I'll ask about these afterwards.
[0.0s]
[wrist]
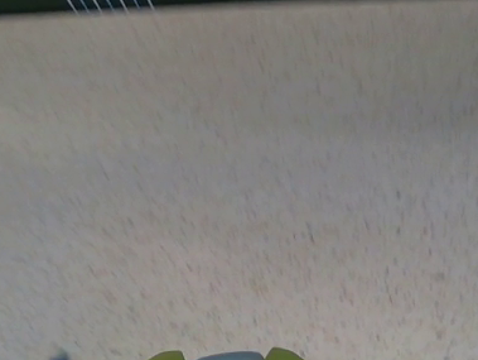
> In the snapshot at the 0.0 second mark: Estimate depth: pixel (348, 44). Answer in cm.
approximately 49.9 cm
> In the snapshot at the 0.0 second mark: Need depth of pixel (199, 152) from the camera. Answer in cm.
approximately 48.5 cm
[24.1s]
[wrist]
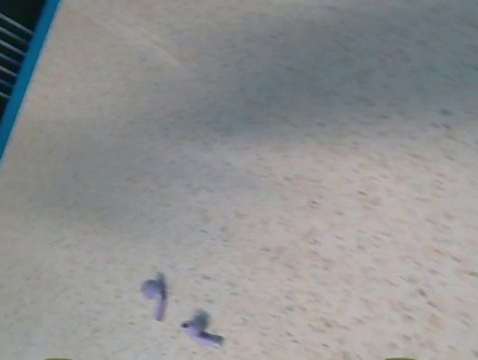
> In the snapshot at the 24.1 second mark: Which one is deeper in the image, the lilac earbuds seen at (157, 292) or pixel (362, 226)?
the lilac earbuds seen at (157, 292)
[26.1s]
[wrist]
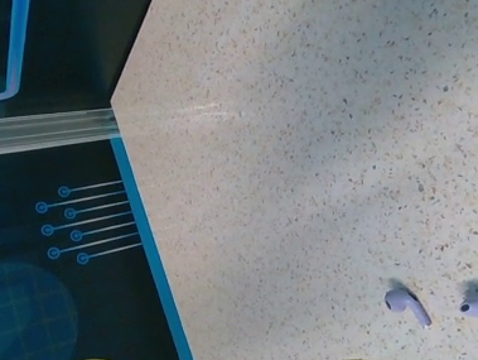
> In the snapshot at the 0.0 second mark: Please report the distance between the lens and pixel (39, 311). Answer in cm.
approximately 44.9 cm
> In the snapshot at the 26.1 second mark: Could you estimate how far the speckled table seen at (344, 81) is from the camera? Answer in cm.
approximately 35.7 cm
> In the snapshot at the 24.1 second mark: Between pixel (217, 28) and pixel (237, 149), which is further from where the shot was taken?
pixel (217, 28)
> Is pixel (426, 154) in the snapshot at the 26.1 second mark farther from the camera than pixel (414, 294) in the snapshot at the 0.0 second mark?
no
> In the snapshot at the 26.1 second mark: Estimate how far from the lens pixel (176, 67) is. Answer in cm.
approximately 57.3 cm
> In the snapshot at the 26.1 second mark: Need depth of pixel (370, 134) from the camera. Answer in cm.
approximately 34.5 cm
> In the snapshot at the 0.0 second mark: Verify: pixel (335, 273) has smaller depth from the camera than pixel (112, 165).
yes
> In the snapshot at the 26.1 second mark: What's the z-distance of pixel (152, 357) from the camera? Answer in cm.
approximately 72.4 cm
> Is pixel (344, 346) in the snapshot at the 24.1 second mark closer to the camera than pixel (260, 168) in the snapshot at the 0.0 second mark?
yes
